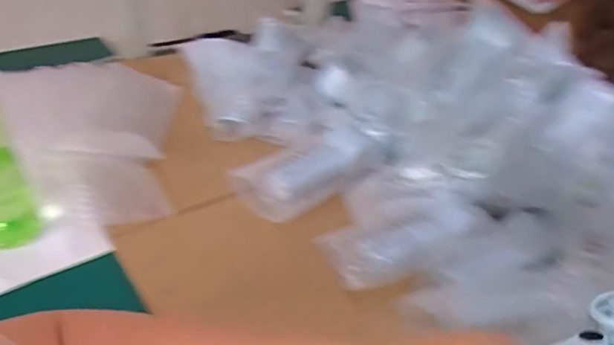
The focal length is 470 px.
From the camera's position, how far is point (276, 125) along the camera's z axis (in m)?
0.739

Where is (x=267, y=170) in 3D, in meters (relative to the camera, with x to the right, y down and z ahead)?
(-0.051, -0.002, 0.602)

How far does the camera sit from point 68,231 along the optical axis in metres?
0.531

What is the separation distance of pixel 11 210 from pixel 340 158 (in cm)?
39.5

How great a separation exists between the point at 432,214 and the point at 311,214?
0.145m

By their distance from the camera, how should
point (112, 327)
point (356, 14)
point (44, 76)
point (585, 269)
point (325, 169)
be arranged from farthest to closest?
point (356, 14) → point (44, 76) → point (325, 169) → point (585, 269) → point (112, 327)

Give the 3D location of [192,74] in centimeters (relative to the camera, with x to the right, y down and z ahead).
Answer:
(-18.4, -15.8, 75.7)

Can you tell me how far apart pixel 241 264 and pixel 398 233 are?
0.196 metres

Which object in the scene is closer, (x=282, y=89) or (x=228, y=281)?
(x=228, y=281)

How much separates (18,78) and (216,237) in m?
0.382

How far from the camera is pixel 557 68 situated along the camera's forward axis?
0.640 m

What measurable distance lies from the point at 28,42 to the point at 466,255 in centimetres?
84.6

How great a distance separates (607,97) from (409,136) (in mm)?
264

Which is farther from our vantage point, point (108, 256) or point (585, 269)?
point (108, 256)

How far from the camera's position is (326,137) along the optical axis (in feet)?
2.143

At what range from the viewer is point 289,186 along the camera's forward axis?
0.598 metres

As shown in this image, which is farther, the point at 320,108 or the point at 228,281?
the point at 320,108

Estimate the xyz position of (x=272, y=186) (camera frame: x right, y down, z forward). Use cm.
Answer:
(-4.4, 1.8, 59.2)

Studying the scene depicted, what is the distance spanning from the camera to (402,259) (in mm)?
507

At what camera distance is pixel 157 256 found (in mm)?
555

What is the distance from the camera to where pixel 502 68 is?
2.041ft

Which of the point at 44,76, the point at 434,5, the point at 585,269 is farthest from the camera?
the point at 434,5

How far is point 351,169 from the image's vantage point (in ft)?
2.060
